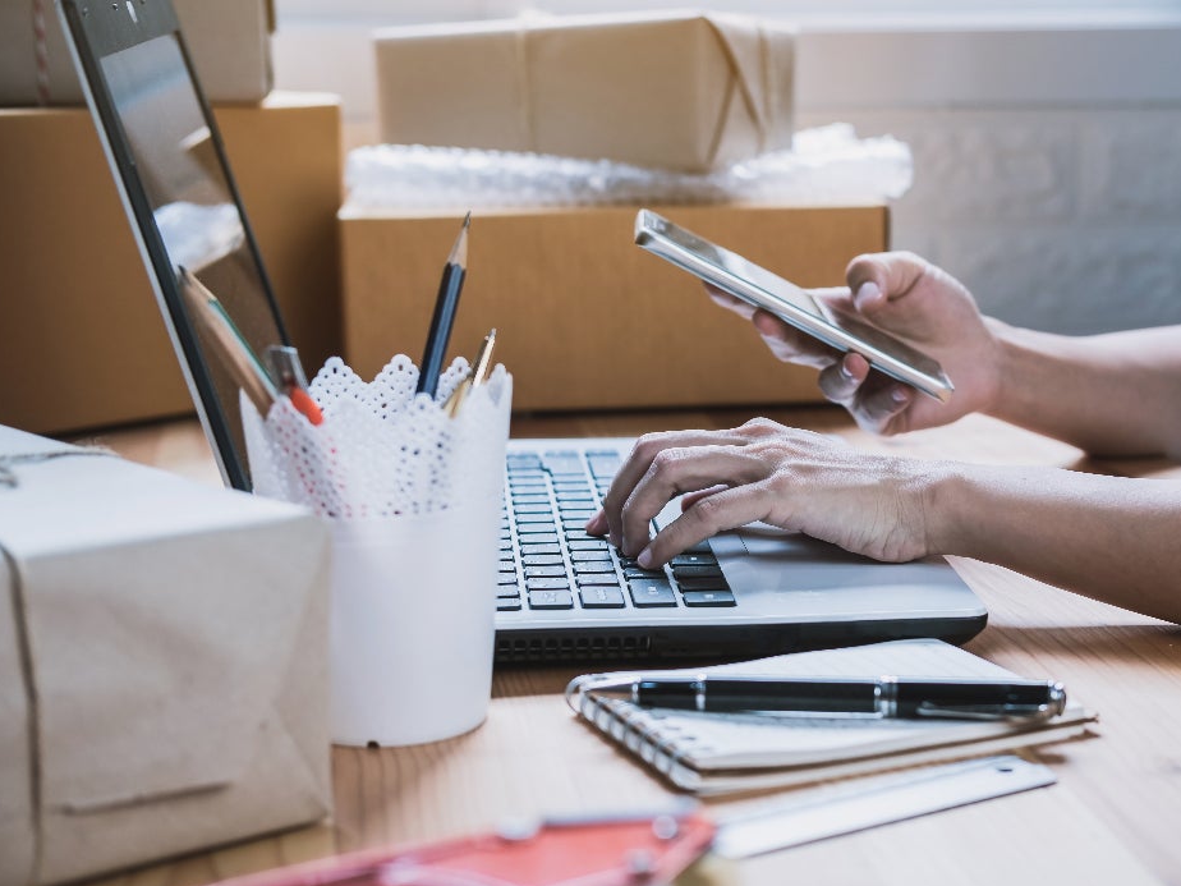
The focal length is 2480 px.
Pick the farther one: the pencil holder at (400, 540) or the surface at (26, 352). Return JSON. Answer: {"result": "surface at (26, 352)"}
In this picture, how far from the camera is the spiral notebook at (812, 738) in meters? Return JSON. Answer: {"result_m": 0.794}
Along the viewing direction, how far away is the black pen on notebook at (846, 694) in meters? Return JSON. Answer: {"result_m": 0.811}
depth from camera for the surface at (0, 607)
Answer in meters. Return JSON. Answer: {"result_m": 0.694}
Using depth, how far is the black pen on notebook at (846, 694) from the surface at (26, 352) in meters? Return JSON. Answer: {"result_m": 0.548}
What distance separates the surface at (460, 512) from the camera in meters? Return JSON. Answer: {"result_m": 0.785}
